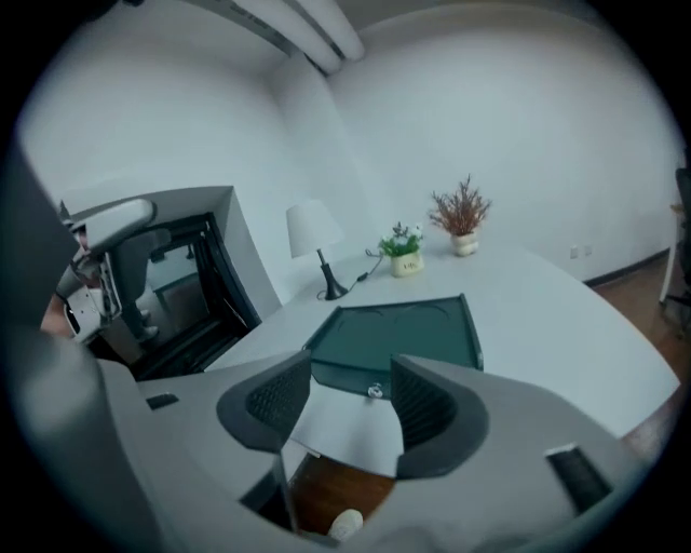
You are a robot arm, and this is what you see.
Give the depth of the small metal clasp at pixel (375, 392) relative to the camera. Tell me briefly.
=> The small metal clasp at pixel (375, 392) sits about 17.5 centimetres away.
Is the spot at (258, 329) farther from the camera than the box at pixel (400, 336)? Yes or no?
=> yes
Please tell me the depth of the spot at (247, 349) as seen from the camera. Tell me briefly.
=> Looks like 42.9 centimetres.
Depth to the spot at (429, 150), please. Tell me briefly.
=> Approximately 82.7 centimetres.
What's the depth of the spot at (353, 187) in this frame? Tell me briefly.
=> Its depth is about 97.4 centimetres.
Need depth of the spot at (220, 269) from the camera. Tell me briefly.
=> Depth: 72.5 centimetres.
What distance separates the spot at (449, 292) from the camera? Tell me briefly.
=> The spot at (449, 292) sits about 37.8 centimetres away.
